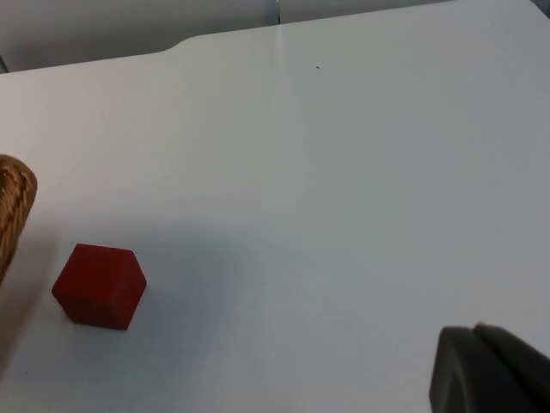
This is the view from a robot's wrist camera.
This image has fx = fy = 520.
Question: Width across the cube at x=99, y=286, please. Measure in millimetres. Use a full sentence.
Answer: The real width of the cube at x=99, y=286 is roughly 69 mm.

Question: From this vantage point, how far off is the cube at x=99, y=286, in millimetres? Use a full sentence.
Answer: In this image, the depth of the cube at x=99, y=286 is roughly 404 mm.

